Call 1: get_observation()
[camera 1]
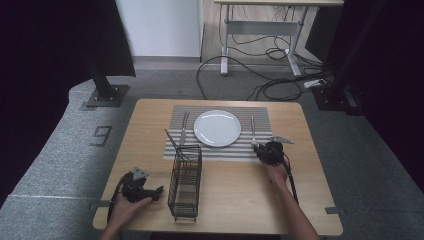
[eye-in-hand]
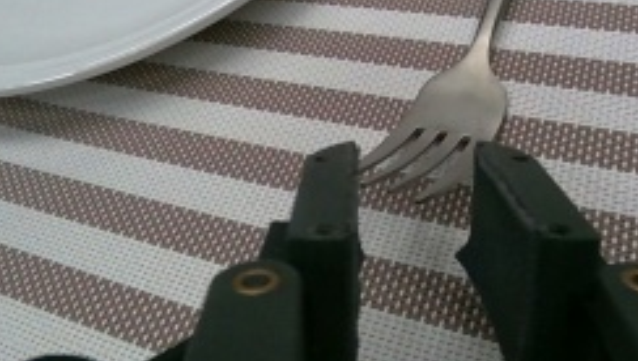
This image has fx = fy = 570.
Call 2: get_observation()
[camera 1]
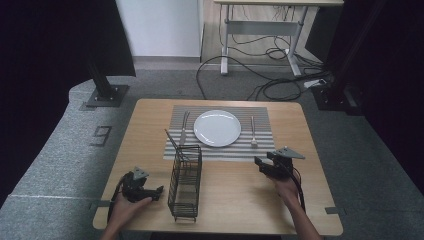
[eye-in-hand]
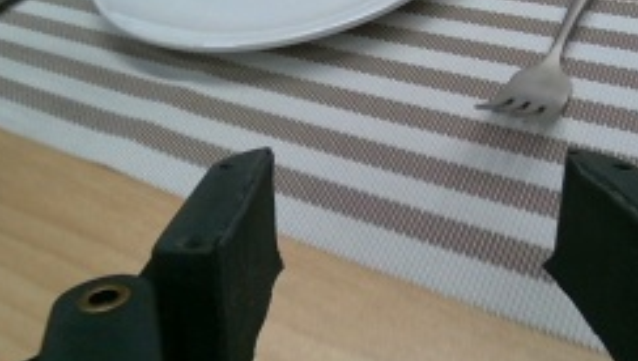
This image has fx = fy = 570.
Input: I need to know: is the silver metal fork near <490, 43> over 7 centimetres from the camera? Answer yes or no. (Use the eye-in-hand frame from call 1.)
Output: Yes.
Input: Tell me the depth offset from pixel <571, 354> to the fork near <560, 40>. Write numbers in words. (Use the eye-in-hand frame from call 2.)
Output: Seven centimetres.
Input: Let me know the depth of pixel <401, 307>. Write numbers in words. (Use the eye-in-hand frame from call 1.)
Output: Twelve centimetres.
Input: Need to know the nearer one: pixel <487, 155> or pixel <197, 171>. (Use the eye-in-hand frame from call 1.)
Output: Pixel <487, 155>.
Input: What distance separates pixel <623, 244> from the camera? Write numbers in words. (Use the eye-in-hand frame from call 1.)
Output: Eleven centimetres.
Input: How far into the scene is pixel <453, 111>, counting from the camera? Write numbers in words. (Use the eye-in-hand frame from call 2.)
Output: Twenty-one centimetres.
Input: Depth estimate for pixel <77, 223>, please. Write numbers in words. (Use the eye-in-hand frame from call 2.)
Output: Twenty-one centimetres.
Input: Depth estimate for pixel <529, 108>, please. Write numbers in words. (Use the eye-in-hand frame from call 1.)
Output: Fourteen centimetres.
